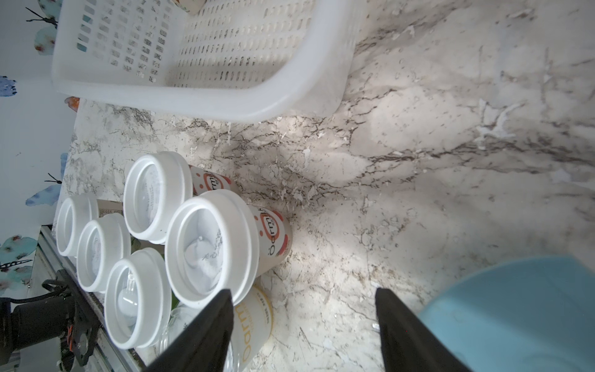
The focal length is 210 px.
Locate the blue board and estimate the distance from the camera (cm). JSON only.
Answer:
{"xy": [515, 315], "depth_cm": 11.2}

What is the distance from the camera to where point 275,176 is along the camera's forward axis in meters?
0.20

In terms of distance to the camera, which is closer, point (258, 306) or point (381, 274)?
point (381, 274)

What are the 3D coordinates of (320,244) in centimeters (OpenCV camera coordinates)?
(1.8, 4.6, 17.4)

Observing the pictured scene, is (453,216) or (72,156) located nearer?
(453,216)

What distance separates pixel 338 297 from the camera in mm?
163

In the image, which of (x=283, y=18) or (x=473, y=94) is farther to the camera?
(x=283, y=18)

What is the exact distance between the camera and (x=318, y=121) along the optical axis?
0.19 m

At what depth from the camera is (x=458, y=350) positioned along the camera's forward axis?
0.404 ft

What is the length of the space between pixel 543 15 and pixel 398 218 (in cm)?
13.8

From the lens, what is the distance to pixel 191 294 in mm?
130

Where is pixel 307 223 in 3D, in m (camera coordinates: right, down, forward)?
(0.008, 0.032, 0.181)

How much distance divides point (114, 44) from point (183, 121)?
0.10 metres

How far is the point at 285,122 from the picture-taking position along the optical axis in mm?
202

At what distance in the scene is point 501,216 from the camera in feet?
0.40

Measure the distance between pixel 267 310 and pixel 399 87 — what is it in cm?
20.2

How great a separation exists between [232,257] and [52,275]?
0.64 metres

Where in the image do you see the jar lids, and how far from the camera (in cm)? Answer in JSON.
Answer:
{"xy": [209, 244], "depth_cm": 14.8}

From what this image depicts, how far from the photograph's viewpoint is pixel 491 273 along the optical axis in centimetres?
11.1
